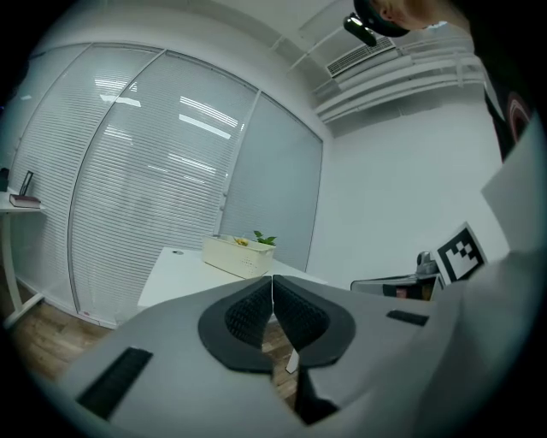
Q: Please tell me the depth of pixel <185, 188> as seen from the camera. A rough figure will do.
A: Its depth is about 0.75 m.
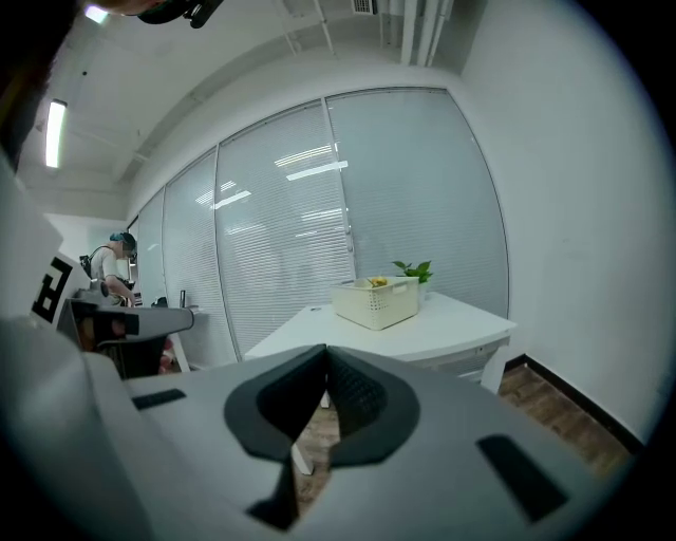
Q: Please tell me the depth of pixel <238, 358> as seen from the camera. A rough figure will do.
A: Its depth is about 1.18 m.
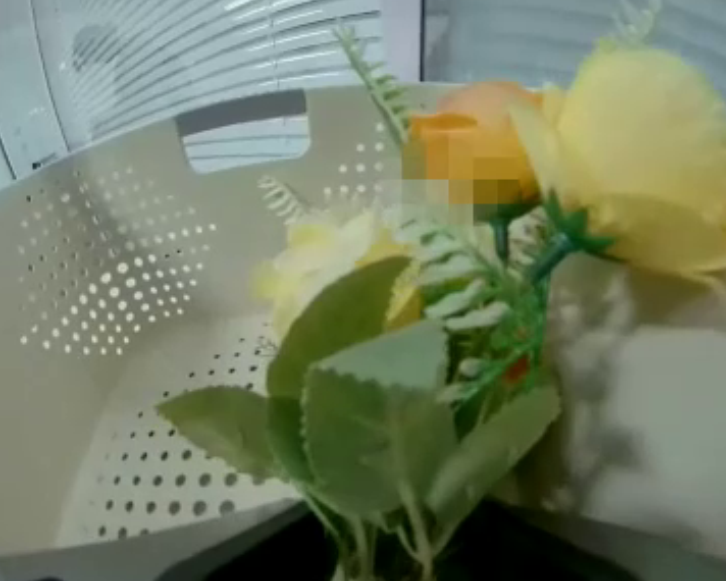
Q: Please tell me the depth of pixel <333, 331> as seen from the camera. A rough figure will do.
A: Its depth is about 0.07 m.
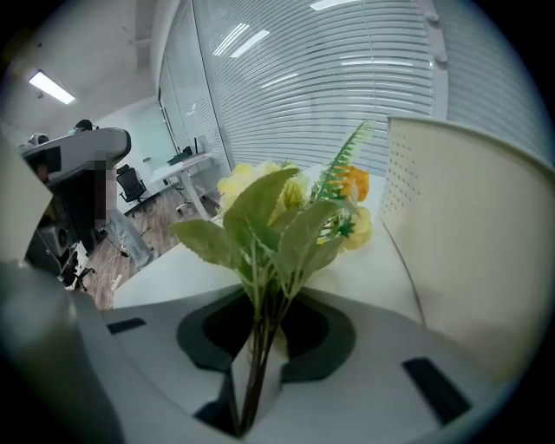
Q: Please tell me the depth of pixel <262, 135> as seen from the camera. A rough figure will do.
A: Its depth is about 0.56 m.
